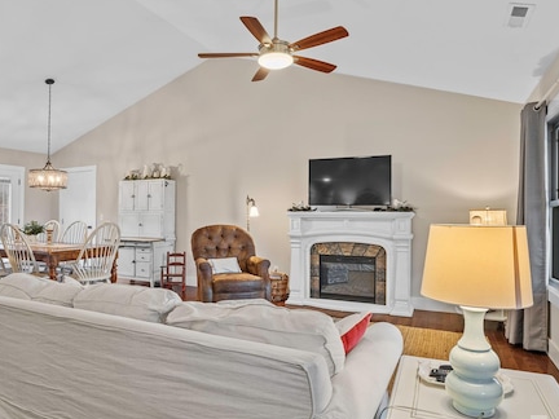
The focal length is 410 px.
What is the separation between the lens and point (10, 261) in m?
4.20

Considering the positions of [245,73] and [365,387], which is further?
[245,73]

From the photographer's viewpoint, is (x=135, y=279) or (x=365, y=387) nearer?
(x=365, y=387)

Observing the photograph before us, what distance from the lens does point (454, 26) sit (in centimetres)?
310

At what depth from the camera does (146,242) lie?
240 inches

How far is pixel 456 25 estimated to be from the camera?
3072 mm

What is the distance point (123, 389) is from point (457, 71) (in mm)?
4020

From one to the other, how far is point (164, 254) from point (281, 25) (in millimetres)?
4041

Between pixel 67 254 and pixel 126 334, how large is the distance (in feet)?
11.2

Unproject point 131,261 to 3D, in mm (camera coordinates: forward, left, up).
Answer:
(6424, 2402, -848)

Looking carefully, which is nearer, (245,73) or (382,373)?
(382,373)

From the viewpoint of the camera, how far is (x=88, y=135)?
7422 millimetres

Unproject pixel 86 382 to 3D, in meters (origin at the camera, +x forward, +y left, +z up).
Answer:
(1.51, 0.75, -0.67)

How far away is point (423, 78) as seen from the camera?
4.62 m

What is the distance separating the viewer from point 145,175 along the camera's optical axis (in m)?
6.59

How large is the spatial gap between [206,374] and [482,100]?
483 cm

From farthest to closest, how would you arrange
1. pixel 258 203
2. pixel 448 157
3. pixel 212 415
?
pixel 258 203, pixel 448 157, pixel 212 415

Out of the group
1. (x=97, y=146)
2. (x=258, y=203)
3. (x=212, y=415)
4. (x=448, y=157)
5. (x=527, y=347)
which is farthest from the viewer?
(x=97, y=146)

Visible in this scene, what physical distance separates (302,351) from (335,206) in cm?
426

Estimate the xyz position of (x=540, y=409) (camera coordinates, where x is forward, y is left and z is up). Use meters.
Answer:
(1.41, -0.86, -0.66)

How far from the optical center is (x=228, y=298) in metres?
4.38

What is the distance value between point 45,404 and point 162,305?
2.28 feet

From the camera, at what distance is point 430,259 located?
4.71 feet
